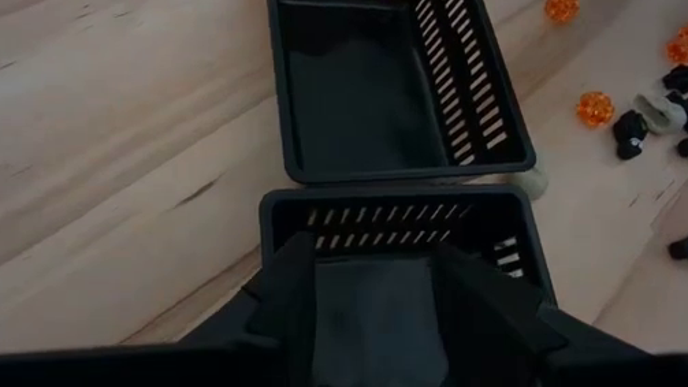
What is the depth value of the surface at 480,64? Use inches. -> 8.9 in.
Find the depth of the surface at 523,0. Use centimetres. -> 31.8 cm.
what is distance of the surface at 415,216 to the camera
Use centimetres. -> 19.4 cm.
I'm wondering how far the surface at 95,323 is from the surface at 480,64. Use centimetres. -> 21.5 cm.
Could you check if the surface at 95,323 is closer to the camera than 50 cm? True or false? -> True.
